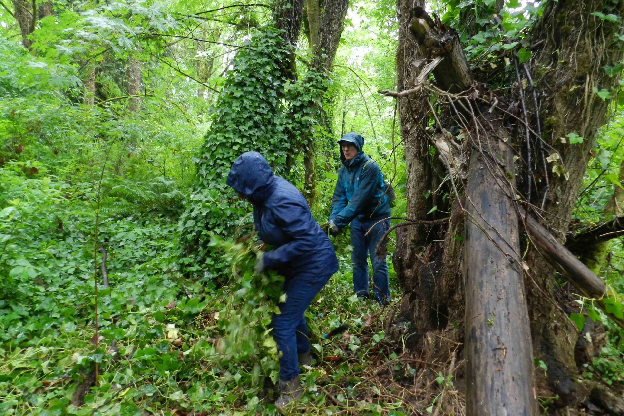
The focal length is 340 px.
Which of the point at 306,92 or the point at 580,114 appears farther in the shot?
the point at 306,92

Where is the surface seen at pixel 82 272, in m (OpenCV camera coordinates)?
(-3.08, 0.86, 4.53)

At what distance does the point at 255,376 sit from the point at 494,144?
268cm

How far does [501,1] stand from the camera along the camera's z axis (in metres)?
2.99

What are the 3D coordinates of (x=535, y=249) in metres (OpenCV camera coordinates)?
(1.52, 0.28, 2.29)

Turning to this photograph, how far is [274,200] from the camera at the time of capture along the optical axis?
9.16 feet

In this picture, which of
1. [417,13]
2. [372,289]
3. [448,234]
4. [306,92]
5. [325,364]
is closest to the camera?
[417,13]

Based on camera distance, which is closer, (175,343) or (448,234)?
(448,234)

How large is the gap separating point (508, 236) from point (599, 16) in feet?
5.04

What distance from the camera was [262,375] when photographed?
119 inches

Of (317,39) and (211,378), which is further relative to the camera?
(317,39)

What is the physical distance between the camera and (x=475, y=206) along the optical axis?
2215 mm

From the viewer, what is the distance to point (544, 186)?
2.36 metres

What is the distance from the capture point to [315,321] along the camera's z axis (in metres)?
3.89

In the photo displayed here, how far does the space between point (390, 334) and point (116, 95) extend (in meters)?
11.1

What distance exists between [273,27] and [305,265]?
4.61 m

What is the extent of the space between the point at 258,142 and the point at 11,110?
4.74 metres

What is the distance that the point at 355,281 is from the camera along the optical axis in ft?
14.9

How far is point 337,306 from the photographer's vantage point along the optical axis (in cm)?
425

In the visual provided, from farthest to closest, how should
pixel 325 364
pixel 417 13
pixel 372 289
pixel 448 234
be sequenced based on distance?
1. pixel 372 289
2. pixel 325 364
3. pixel 448 234
4. pixel 417 13

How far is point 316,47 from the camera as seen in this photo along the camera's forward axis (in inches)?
245

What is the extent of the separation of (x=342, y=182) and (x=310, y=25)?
378 centimetres

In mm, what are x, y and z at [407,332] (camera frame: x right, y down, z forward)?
(879, 1147, 3107)
